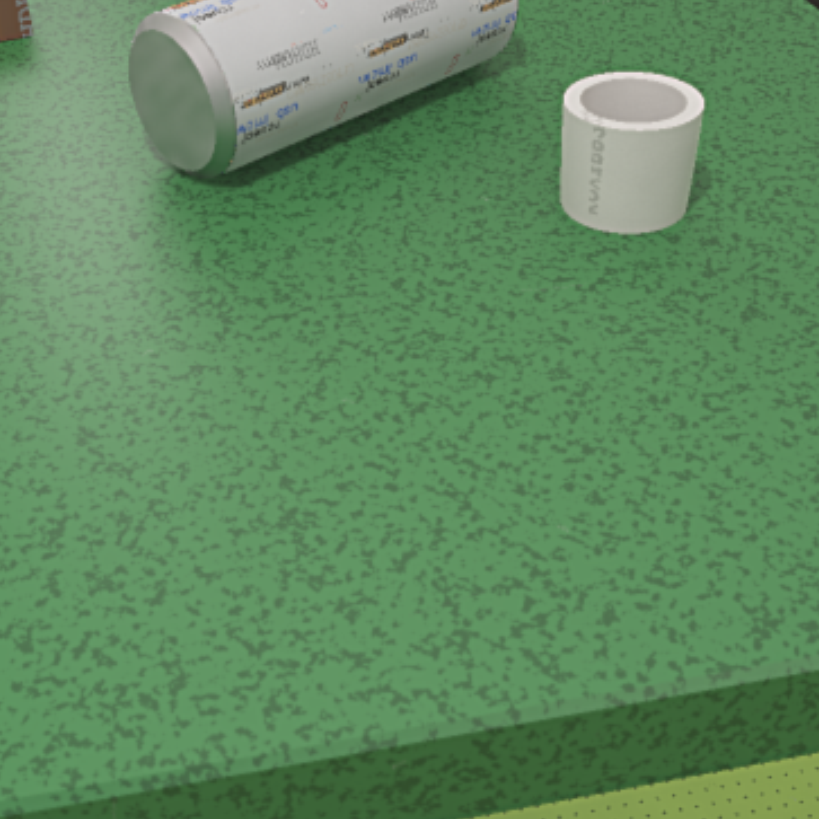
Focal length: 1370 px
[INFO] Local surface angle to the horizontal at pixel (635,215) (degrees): 87
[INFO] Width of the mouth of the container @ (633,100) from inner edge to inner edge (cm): 3.0
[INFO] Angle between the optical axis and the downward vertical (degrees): 53
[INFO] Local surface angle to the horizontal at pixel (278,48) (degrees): 55
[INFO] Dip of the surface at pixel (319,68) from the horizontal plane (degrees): 77
